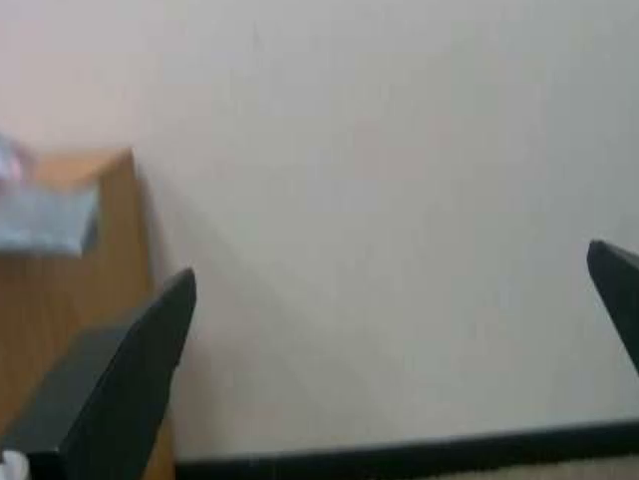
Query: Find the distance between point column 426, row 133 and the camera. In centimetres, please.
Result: 67.4 cm
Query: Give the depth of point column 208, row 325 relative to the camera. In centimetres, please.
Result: 76.4 cm
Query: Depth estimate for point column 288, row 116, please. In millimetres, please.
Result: 675 mm
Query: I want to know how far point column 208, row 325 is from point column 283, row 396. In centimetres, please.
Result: 14.7 cm
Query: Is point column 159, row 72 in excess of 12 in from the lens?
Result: yes
